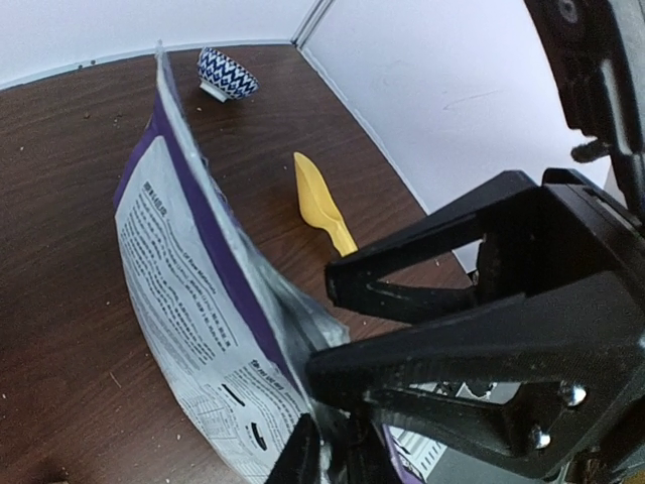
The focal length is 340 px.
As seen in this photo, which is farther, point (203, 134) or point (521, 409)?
point (203, 134)

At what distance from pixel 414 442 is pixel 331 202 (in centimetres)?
38.1

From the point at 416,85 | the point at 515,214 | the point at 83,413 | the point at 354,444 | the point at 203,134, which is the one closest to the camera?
the point at 354,444

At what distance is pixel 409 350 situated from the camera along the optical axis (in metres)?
0.070

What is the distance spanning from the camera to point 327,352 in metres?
0.082

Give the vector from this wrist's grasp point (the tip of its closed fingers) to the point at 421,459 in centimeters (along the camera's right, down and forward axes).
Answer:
(13.3, 25.4, 33.5)

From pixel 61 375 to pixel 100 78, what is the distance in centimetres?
44.0

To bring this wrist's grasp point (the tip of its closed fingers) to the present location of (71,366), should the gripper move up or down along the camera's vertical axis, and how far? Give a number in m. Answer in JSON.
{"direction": "down", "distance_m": 0.064}

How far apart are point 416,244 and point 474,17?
629mm

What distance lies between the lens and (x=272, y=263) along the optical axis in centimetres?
44.6

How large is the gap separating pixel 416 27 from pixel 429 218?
0.654 metres

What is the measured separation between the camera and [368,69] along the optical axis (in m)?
0.678

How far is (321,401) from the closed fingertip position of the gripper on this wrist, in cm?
1.5

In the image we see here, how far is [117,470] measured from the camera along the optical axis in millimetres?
246

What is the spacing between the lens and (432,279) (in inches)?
23.85

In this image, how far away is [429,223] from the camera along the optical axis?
107mm

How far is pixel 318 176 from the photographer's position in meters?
0.503

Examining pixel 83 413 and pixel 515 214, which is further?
pixel 83 413

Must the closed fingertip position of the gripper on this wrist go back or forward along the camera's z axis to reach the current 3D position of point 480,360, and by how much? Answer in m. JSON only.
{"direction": "back", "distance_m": 0.032}

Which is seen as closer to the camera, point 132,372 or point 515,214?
point 515,214

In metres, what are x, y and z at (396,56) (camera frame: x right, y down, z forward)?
(0.138, -0.412, 0.627)

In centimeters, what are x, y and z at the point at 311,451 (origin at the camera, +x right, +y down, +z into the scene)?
(-0.5, 4.8, 7.2)

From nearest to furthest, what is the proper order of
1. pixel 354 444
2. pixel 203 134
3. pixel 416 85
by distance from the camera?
pixel 354 444 → pixel 203 134 → pixel 416 85

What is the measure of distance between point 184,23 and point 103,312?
0.527 m

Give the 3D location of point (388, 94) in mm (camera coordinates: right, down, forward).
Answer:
(125, -343, 677)

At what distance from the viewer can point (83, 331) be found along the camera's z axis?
285 millimetres

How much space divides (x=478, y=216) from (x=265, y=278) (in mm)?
69
